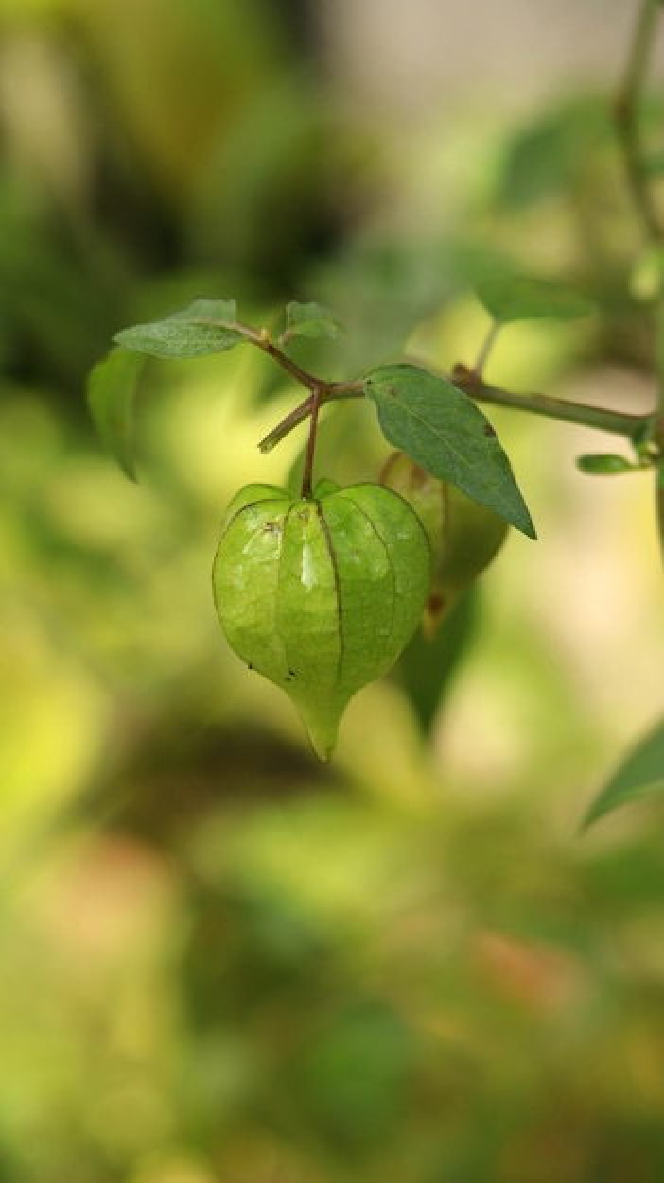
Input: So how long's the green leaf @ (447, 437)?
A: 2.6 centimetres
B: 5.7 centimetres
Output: A
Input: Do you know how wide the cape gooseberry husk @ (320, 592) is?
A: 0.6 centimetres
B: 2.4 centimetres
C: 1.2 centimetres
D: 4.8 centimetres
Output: B
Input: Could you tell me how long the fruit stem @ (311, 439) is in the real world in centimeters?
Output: 1.3 centimetres
